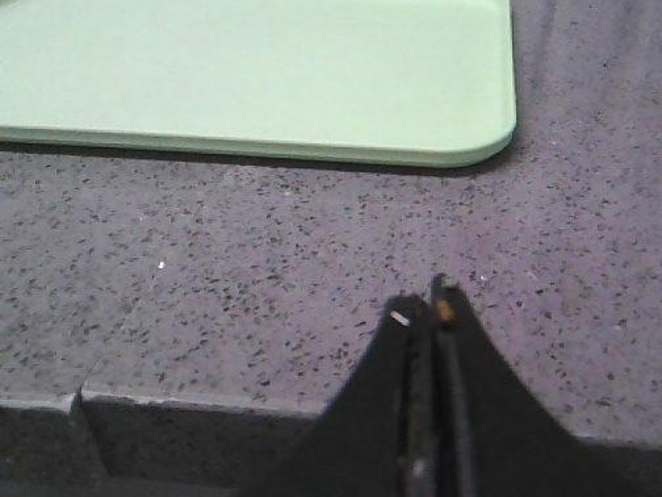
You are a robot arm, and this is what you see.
### Distance from the jaw tips to the tray at pixel <241, 63> along the approach axis?
Options: 0.280 m | 0.463 m
0.280 m

### Determine whether the tray at pixel <241, 63> is positioned to the right of the gripper in the frame.
Options: No | Yes
No

